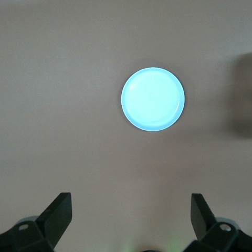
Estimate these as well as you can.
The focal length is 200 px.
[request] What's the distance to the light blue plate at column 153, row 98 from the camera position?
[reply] 60.5 cm
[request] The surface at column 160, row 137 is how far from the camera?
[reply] 62.9 cm
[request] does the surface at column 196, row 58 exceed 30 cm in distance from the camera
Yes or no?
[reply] yes
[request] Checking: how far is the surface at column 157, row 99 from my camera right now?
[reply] 60.4 cm
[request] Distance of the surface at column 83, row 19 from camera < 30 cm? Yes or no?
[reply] no
